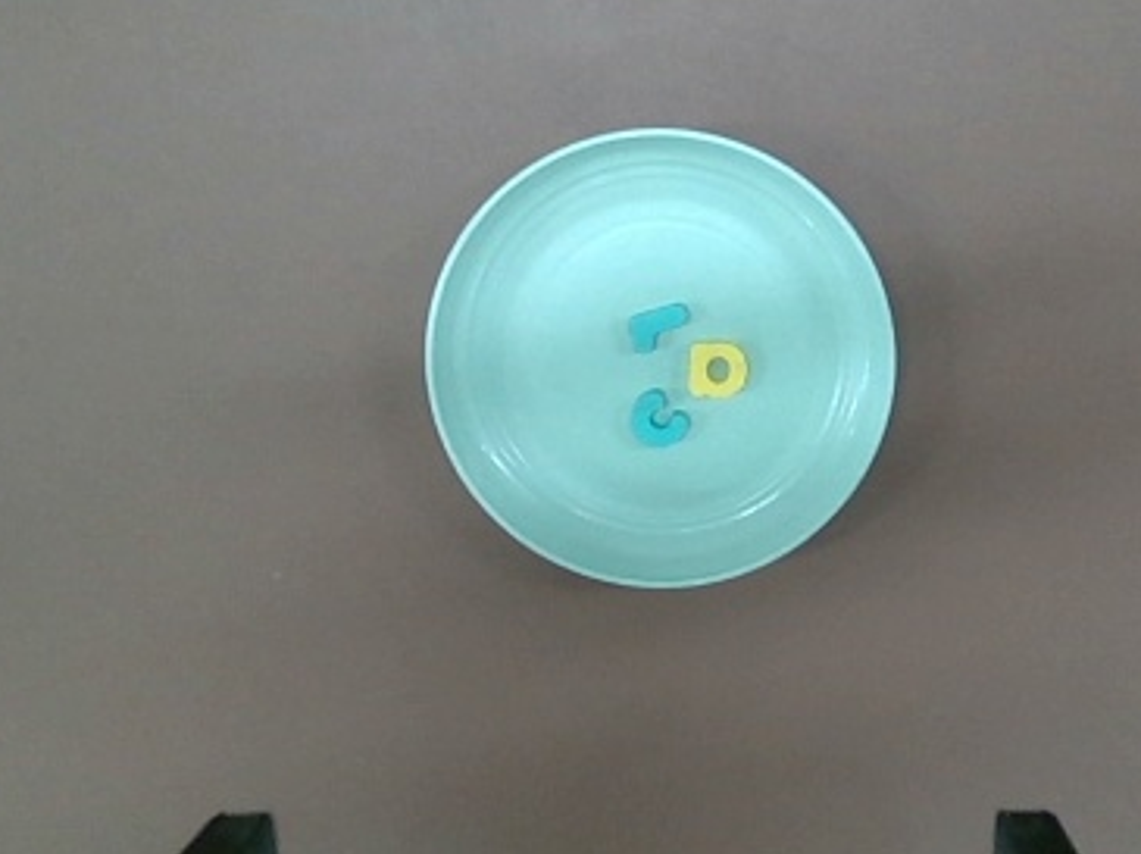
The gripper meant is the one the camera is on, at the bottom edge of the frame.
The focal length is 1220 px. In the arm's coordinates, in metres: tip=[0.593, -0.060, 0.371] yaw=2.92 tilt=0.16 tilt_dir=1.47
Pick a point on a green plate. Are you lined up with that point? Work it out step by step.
Green plate: at (539, 336)
Going straight down, the gripper lands at: (673, 316)
Error right in the image ~ -0.059 m
Error up in the image ~ -0.008 m
Image right, in the arm's axes = (cos(yaw), sin(yaw)) = (cos(2.92), sin(2.92)) = (-0.976, 0.220)
Image up, in the arm's axes = (-sin(yaw), cos(yaw)) = (-0.220, -0.976)
Move = error right * image right + error up * image up = -0.059 * (-0.976, 0.220) + (-0.008) * (-0.220, -0.976) = (0.059, -0.005) m
Target = tip + move = (0.593, -0.060) + (0.059, -0.005) = (0.652, -0.065) m
Length of the move = sqrt(0.059**2 + (-0.005)**2) = 0.059 m
Lined up (within 0.02 m)? 0.059 >= 0.02, so no
